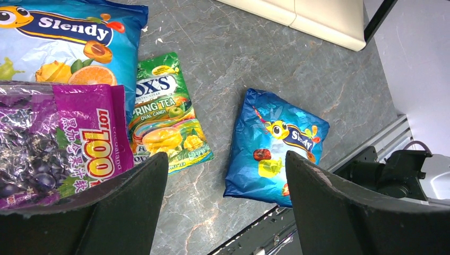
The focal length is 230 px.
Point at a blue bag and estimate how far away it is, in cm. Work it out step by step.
Position in the image: (277, 128)
Edges: (260, 200), (288, 103)
Size in the image = √((288 − 260)² + (200 − 103)²) = 101 px
Actual size ≈ 17.6 cm
Depth = focal length × actual size ÷ size in the image = 230 × 17.6 ÷ 101 = 40.1 cm
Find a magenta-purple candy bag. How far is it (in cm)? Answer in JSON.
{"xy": [65, 147], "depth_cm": 18.6}
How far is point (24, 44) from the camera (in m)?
0.23
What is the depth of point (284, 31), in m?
0.47
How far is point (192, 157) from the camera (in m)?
0.33
